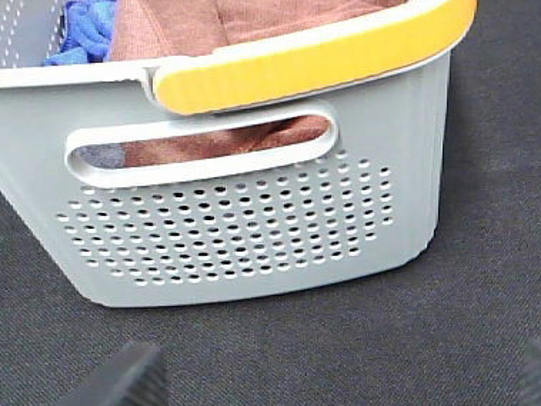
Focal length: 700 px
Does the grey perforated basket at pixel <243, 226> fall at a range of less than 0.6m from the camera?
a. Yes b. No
a
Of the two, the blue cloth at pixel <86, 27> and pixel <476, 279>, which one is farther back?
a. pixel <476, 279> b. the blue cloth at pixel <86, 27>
b
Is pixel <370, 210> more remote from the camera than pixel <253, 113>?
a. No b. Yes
b
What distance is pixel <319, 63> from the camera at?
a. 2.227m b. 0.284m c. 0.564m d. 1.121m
b
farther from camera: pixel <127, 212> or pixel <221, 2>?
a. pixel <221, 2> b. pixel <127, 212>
a
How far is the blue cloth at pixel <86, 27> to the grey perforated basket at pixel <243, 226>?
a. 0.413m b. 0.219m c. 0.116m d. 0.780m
b
